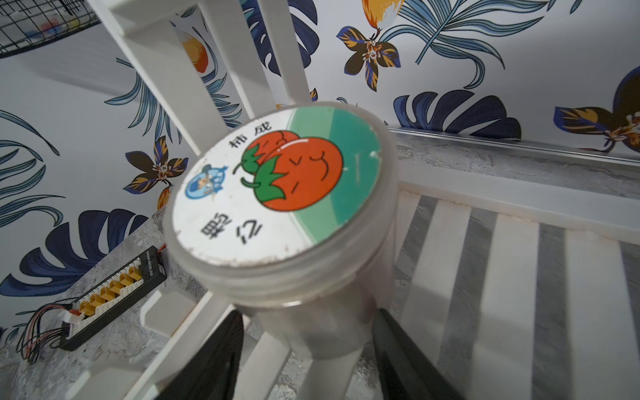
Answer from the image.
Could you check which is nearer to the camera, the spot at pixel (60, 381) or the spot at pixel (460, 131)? Closer: the spot at pixel (60, 381)
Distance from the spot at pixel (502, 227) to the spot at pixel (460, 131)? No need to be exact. roughly 33 centimeters
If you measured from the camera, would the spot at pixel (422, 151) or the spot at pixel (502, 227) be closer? It's the spot at pixel (502, 227).
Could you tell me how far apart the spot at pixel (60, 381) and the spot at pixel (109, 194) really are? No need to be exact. My estimate is 28 centimeters.
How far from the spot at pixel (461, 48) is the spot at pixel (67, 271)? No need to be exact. ~76 centimeters
